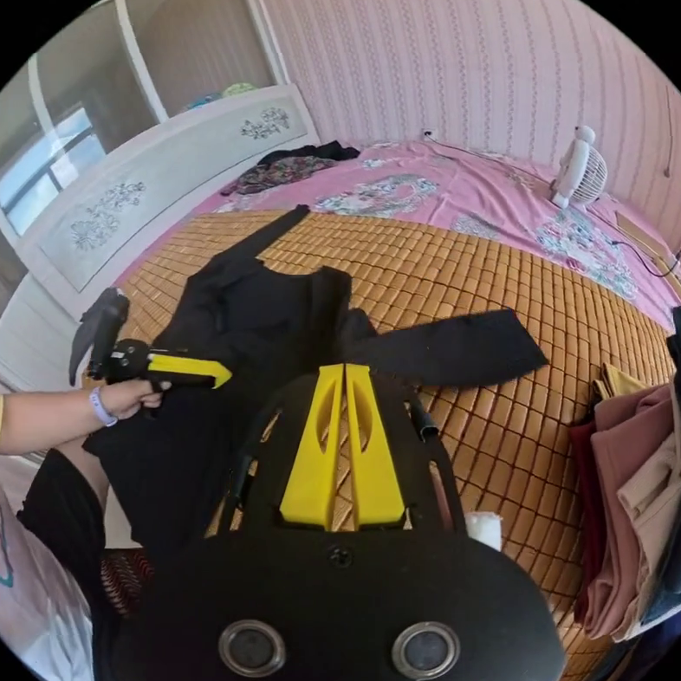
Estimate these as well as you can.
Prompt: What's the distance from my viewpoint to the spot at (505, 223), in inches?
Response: 19.9 in

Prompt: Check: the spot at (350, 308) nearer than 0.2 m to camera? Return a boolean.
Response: False

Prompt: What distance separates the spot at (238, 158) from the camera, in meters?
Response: 1.181 m

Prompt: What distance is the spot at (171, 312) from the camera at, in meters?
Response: 0.535 m

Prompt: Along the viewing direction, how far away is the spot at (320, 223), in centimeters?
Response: 63.0 cm

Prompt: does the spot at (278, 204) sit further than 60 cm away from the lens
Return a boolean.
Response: True

